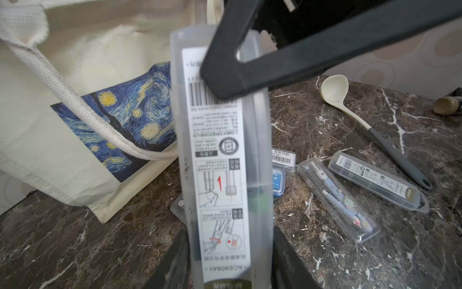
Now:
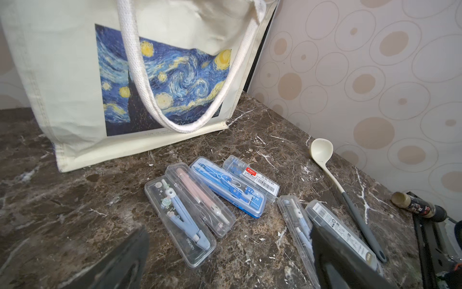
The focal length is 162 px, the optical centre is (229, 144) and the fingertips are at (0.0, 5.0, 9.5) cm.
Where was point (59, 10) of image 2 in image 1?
[14, 116]
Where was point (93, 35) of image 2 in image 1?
[55, 115]
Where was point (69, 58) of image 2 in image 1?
[51, 146]
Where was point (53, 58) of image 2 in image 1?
[39, 154]
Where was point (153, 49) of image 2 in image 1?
[113, 95]
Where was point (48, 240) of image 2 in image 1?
[117, 281]
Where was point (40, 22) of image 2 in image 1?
[9, 133]
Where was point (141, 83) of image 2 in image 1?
[111, 136]
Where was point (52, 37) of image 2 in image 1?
[26, 138]
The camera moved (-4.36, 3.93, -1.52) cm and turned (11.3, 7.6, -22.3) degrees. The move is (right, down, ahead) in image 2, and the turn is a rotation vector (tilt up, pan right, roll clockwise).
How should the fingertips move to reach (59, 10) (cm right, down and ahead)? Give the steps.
In image 1: (14, 116)
Lens distortion: small
With the camera's turn undone = (14, 116) rotated by (-11.3, -7.6, 22.3) degrees = (-11, 52)
Disparity in x = -11 - 59 = -70 px
Pixels from centre = -11 - 229 = -240 px
Depth = (focal length * move right - pixels from centre * move ahead) / disparity = (162 * (-4.36) - (-240) * (-1.52)) / (-70) = (-706.32 - 364.8) / (-70) = -1071.12 / (-70) = 15.3 cm
Right of the camera: about -16.1 cm
Down from the camera: about -11.9 cm
Offset = (right, down, depth) - fingertips = (-16.1, -11.9, 15.3) - (0.0, 5.0, 9.5) = (-16.1, -16.9, 5.8) cm
Would the fingertips close on that exact spot? no
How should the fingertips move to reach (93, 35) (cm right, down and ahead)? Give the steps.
In image 1: (55, 115)
Lens distortion: small
With the camera's turn undone = (55, 115) rotated by (-11.3, -7.6, 22.3) degrees = (37, 70)
Disparity in x = 37 - 93 = -56 px
Pixels from centre = 37 - 229 = -192 px
Depth = (focal length * move right - pixels from centre * move ahead) / disparity = (162 * (-4.36) - (-192) * (-1.52)) / (-56) = (-706.32 - 291.84) / (-56) = -998.16 / (-56) = 17.8 cm
Right of the camera: about -15.0 cm
Down from the camera: about -11.3 cm
Offset = (right, down, depth) - fingertips = (-15.0, -11.3, 17.8) - (0.0, 5.0, 9.5) = (-15.0, -16.3, 8.3) cm
Would the fingertips close on that exact spot? no
